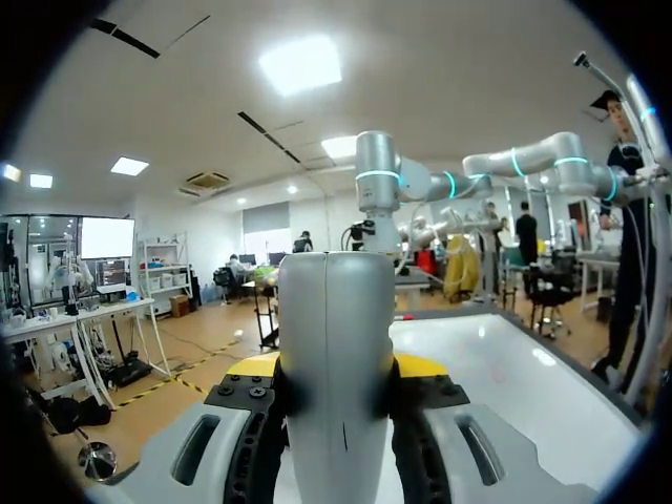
The distance between the lens and the surface at (x=432, y=214) is 441 cm.
The surface at (x=315, y=385) lies at roughly 7 cm from the camera.
The surface at (x=504, y=395) lies at a distance from the surface at (x=421, y=142) of about 358 cm.
Of the surface at (x=520, y=299) and the surface at (x=504, y=395), the shallower in depth is the surface at (x=504, y=395).
The surface at (x=483, y=137) lies at roughly 254 cm from the camera.
As the crow flies, the surface at (x=520, y=299) to the surface at (x=315, y=385) is 395 cm.
Measured from the camera, the closer of the surface at (x=252, y=176) and the surface at (x=421, y=142) is the surface at (x=421, y=142).
The direct distance between the surface at (x=483, y=137) and the surface at (x=432, y=214) works out to 211 cm.
